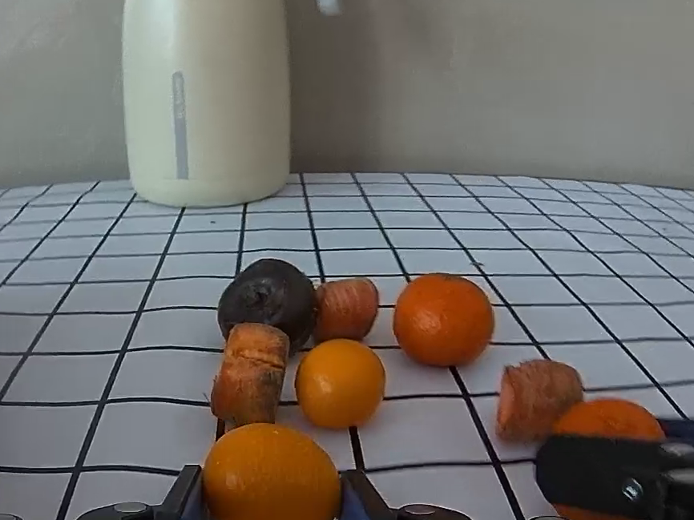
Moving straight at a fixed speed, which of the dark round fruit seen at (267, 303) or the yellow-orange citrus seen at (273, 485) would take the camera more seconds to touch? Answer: the dark round fruit
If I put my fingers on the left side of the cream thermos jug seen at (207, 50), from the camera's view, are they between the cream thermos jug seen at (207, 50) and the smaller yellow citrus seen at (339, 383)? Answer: no
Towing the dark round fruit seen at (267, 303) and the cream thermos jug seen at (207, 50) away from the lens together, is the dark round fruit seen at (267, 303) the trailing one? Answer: yes
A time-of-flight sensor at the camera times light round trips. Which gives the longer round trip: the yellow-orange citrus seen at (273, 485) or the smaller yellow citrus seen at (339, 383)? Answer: the smaller yellow citrus
